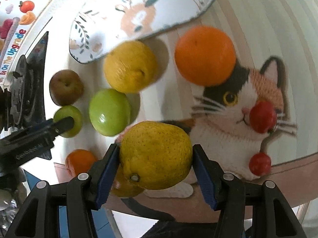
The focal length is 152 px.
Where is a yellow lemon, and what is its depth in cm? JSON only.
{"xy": [156, 155], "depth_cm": 9.1}
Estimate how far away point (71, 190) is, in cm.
5.7
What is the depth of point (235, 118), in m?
0.151
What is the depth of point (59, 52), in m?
0.306
